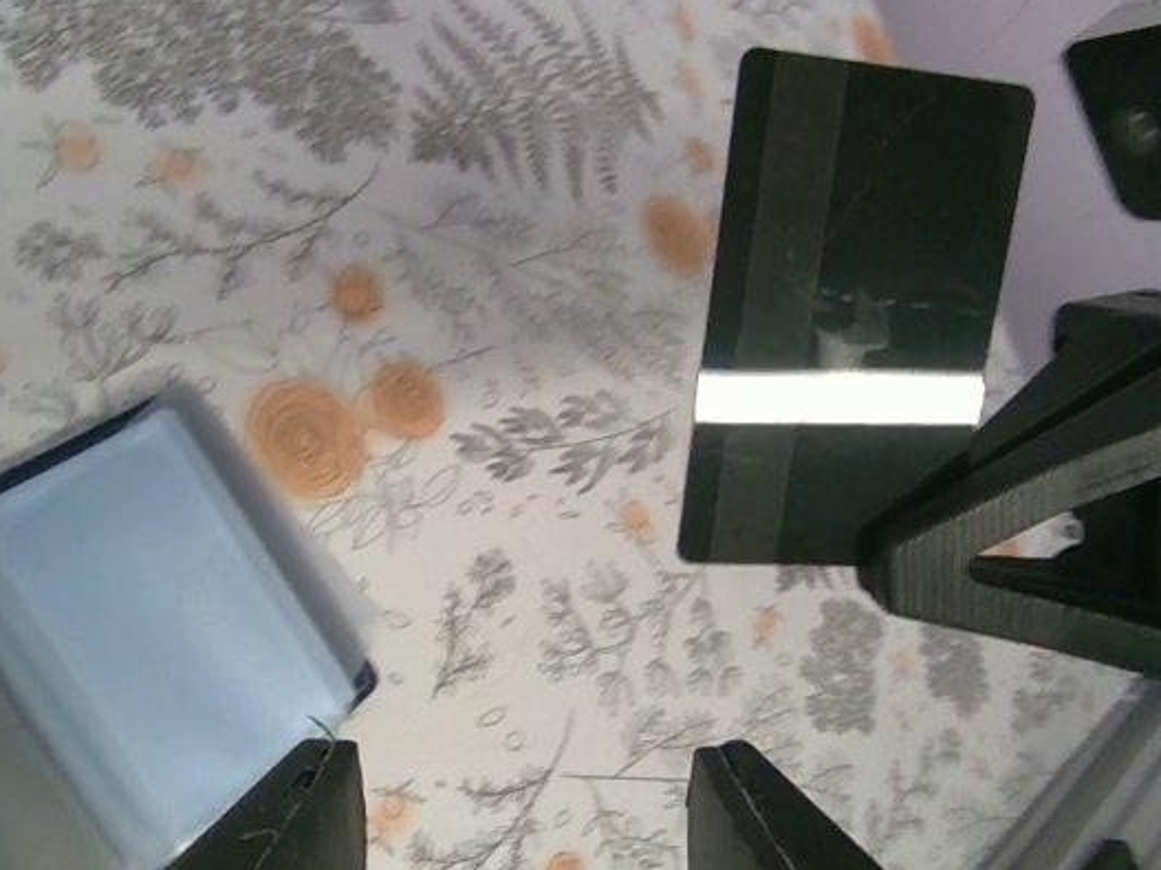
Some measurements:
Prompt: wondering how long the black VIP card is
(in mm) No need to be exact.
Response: Looks like 84 mm.

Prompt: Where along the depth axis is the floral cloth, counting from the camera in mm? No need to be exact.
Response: Its depth is about 261 mm.

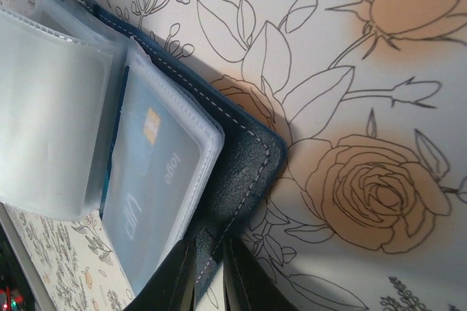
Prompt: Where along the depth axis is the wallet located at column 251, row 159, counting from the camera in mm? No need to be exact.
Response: Its depth is about 82 mm.

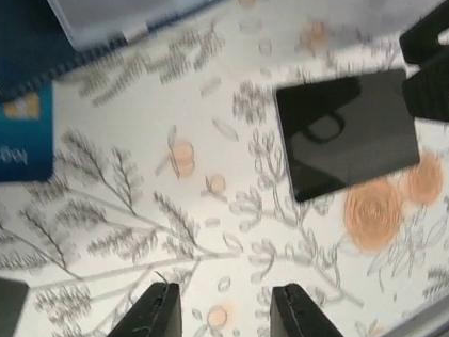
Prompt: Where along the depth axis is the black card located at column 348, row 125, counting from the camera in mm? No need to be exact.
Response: Its depth is about 225 mm.

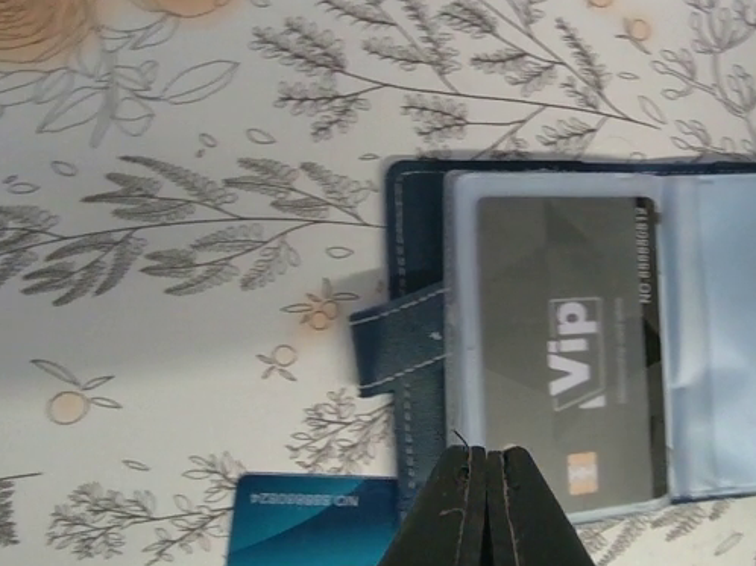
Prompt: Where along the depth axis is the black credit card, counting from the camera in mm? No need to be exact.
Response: Its depth is about 178 mm.

